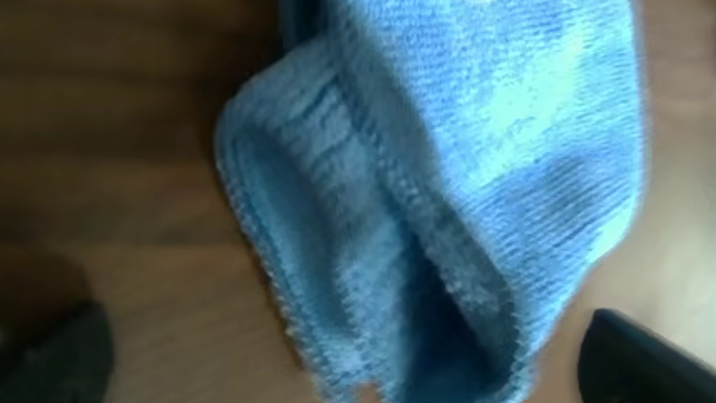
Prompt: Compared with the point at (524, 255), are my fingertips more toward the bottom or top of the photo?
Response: Bottom

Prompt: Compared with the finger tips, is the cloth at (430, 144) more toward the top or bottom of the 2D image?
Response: Top

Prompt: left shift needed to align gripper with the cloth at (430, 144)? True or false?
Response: False

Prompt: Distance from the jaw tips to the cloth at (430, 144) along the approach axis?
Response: Approximately 2.4 centimeters

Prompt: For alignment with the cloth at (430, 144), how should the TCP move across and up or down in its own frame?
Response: 1.9 centimeters to the right, 2.5 centimeters up

